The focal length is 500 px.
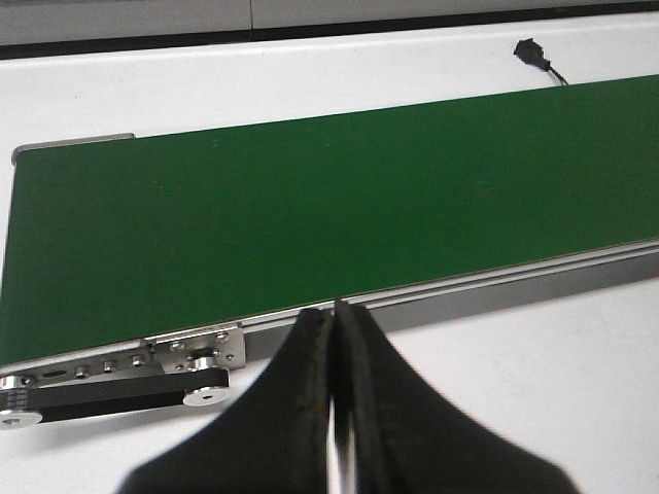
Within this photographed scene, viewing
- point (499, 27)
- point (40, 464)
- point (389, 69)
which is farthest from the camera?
point (499, 27)

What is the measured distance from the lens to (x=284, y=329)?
33.6cm

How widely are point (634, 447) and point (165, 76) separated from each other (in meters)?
0.489

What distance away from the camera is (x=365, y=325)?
108 mm

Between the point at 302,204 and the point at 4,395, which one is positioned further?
the point at 302,204

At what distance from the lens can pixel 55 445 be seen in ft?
1.012

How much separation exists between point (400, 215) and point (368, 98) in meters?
0.203

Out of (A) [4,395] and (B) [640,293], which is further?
(B) [640,293]

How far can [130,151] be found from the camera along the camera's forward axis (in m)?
0.349

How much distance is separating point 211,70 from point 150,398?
334 millimetres

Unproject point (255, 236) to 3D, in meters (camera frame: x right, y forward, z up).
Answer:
(-0.047, 0.320, -0.008)

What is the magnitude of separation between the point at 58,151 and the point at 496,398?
34.0 centimetres

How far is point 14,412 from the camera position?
0.825 ft

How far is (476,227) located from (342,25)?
1.048 ft

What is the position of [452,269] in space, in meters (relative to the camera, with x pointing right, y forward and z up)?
(0.077, 0.318, -0.028)

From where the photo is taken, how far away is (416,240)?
328mm

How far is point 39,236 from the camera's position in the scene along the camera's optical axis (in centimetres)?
30.9

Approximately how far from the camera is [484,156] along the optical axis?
14.66 inches

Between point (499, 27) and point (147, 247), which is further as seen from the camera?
point (499, 27)

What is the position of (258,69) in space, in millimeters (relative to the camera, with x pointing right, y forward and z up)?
(-72, 512, 157)

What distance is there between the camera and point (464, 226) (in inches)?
13.23

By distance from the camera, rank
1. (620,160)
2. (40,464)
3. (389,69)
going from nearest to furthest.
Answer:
(40,464) → (620,160) → (389,69)

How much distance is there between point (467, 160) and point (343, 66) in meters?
0.213
